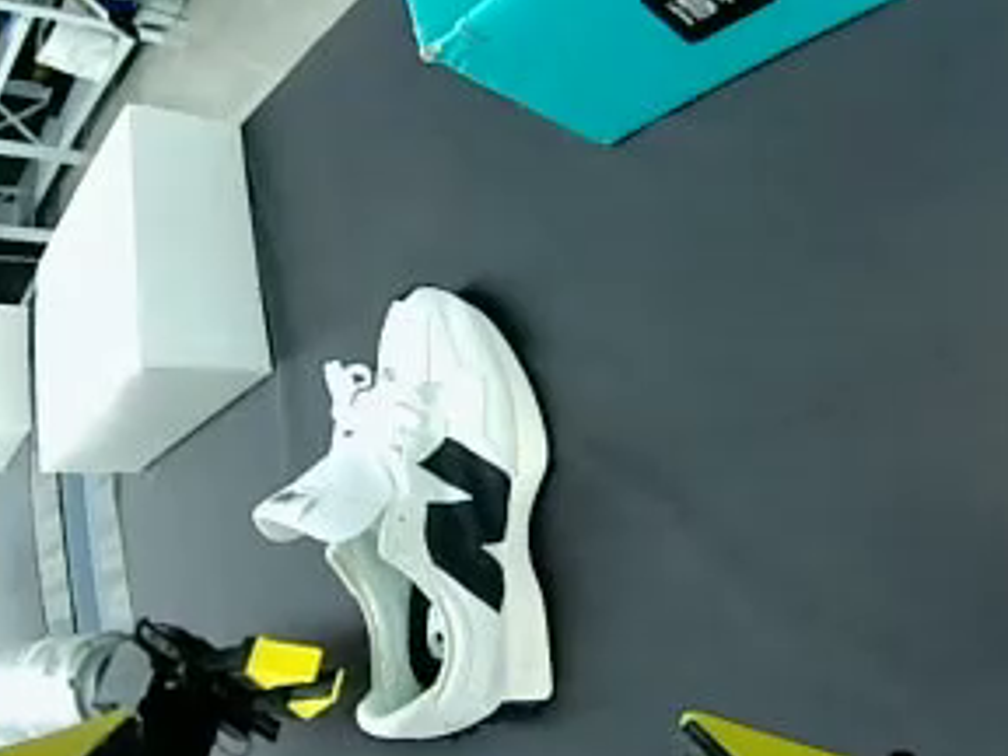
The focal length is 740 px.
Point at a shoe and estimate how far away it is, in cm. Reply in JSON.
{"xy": [418, 498], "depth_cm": 42.9}
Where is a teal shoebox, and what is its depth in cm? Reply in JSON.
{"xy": [635, 15], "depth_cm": 29.8}
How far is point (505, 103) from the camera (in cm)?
48.1
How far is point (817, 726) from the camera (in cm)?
32.8
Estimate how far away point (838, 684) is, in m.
0.321
